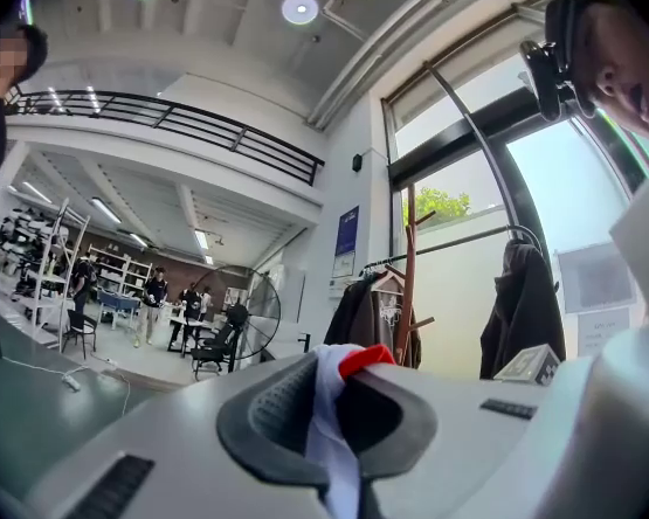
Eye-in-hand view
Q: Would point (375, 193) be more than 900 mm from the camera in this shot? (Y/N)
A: Y
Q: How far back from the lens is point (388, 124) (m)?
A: 1.956 m
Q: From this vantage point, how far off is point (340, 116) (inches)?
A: 113.7 in
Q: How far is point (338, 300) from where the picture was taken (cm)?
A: 145.4 cm
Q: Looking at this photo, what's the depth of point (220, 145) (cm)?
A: 208.1 cm
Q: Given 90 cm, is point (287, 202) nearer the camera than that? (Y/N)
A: N
